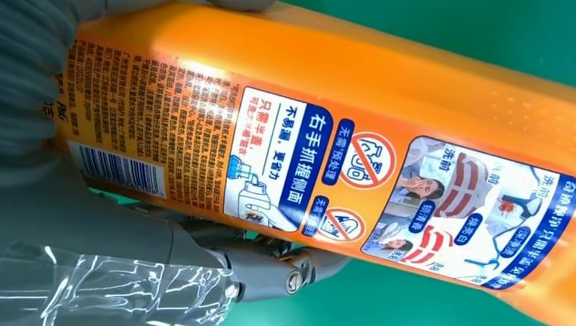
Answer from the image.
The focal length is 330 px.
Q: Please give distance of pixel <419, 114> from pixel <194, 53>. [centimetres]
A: 8.2 centimetres
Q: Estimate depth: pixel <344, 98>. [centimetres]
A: 11.6 centimetres
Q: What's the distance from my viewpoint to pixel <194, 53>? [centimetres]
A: 11.8 centimetres
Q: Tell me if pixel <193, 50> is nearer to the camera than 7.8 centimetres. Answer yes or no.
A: No
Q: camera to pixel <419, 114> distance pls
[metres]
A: 0.115 metres
